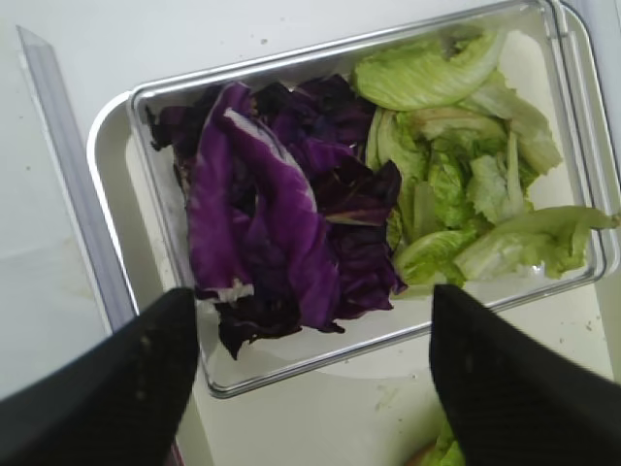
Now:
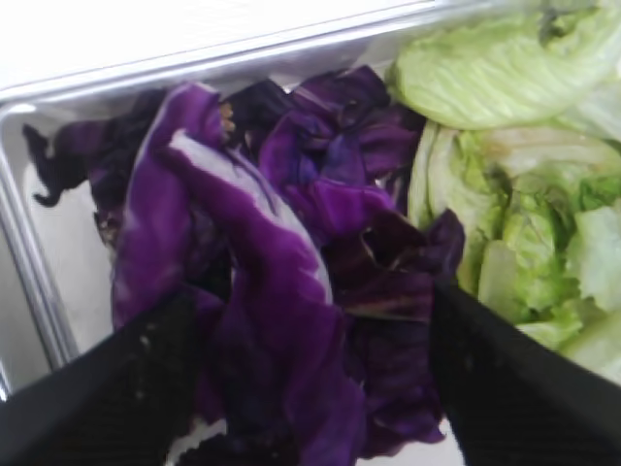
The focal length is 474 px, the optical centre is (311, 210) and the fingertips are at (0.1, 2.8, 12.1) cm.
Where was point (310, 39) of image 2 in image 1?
[303, 54]
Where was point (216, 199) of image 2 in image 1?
[248, 149]
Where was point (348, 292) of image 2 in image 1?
[327, 208]
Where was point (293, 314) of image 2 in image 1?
[292, 218]
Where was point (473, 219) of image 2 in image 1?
[409, 170]
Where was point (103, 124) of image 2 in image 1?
[183, 108]
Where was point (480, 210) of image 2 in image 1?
[413, 163]
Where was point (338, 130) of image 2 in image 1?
[320, 112]
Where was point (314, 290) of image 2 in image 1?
[305, 203]
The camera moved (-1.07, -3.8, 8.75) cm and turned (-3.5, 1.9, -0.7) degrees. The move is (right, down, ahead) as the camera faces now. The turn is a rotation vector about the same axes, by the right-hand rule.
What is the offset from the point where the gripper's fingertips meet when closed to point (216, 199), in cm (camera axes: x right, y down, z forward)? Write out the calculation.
Match in image 1: (248, 149)
Lens distortion: small
Corrected for the turn = (248, 149) rotated by (3.5, -1.9, 0.7) degrees = (232, 118)
Disparity in y = 118 − 199 = -81 px
Pixels from centre = 118 − 210 = -92 px
Depth = (focal length × move down − pixels from centre × move ahead) / disparity = (474 × (-3.8) − (-92) × 8.75) / (-81) = (-1801.2 − (-805)) / (-81) = -996.2 / (-81) = 12.3 cm
Right of the camera = (x − centre x) × depth / focal length = (216 − 311) × 12.3 / 474 = -2.5 cm
Down from the camera = (y − centre y) × depth / focal length = (199 − 210) × 12.3 / 474 = -0.3 cm
Offset = (right, down, depth) − fingertips = (-2.5, -0.3, 12.3) − (0.1, 2.8, 12.1) = (-2.6, -3.1, 0.2) cm
Between the fingers? no
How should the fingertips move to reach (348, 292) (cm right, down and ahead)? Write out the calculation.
Match in image 1: (327, 208)
Lens distortion: small
Corrected for the turn = (327, 208) rotated by (3.5, -1.9, 0.7) degrees = (311, 179)
Disparity in y = 179 − 292 = -113 px
Pixels from centre = 179 − 210 = -31 px
Depth = (focal length × move down − pixels from centre × move ahead) / disparity = (474 × (-3.8) − (-31) × 8.75) / (-113) = (-1801.2 − (-271.25)) / (-113) = -1529.95 / (-113) = 13.5 cm
Right of the camera = (x − centre x) × depth / focal length = (348 − 311) × 13.5 / 474 = 1.1 cm
Down from the camera = (y − centre y) × depth / focal length = (292 − 210) × 13.5 / 474 = 2.3 cm
Offset = (right, down, depth) − fingertips = (1.1, 2.3, 13.5) − (0.1, 2.8, 12.1) = (1.0, -0.5, 1.4) cm
Between the fingers? maybe
